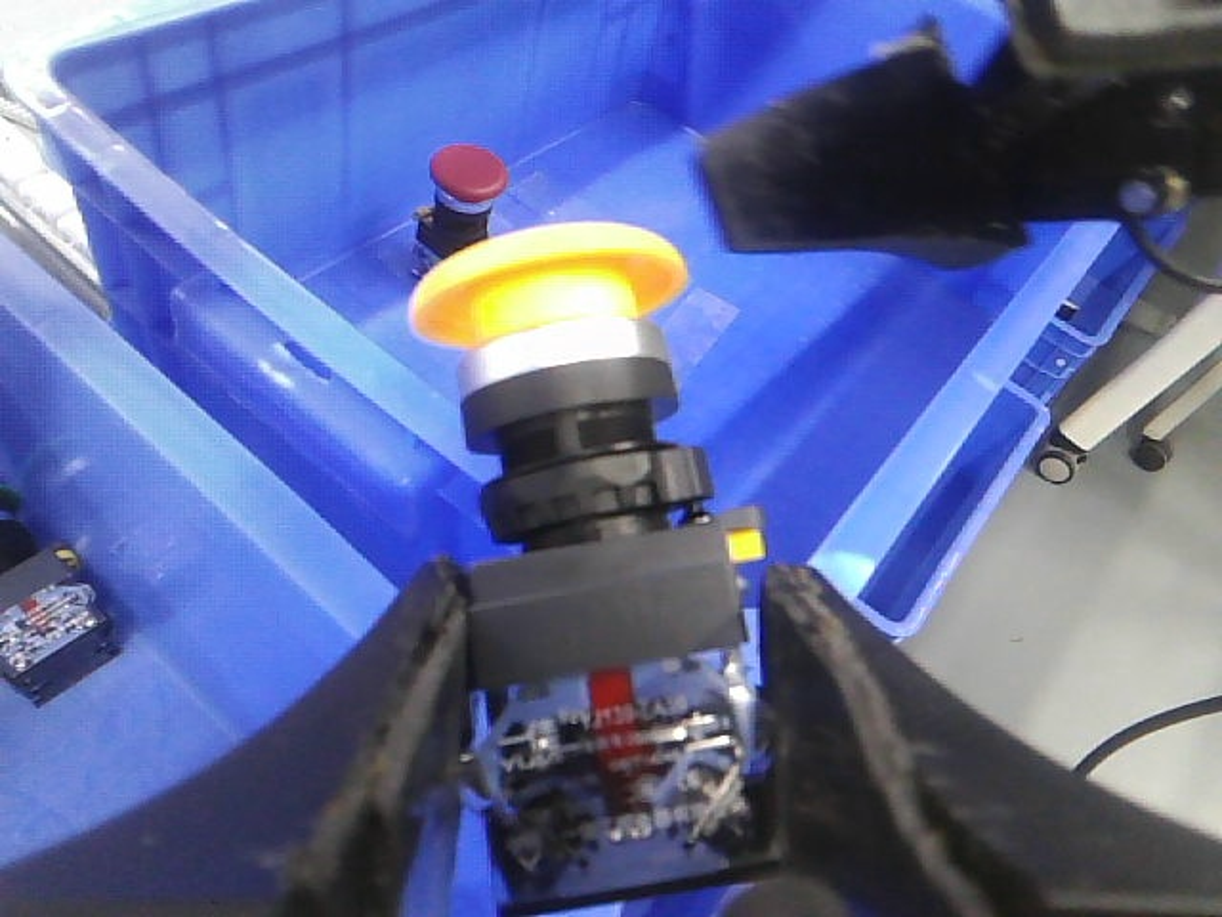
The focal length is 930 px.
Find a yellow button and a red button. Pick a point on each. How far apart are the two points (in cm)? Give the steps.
Yellow button: at (558, 272), depth ~ 11.3 cm
Red button: at (468, 170), depth ~ 45.9 cm
Offset across the image ~ 12.1 cm
Depth offset = 45.9 - 11.3 = 34.6 cm
Straight-line distance = sqrt(offset across the image**2 + depth offset**2) = sqrt(12.1**2 + 34.6**2) = 36.7 cm
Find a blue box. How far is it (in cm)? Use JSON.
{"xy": [243, 144], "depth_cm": 40.5}
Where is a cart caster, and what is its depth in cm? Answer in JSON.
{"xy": [1152, 453], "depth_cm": 166.7}
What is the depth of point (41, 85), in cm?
30.7
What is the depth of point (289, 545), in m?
0.223
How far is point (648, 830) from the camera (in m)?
0.100
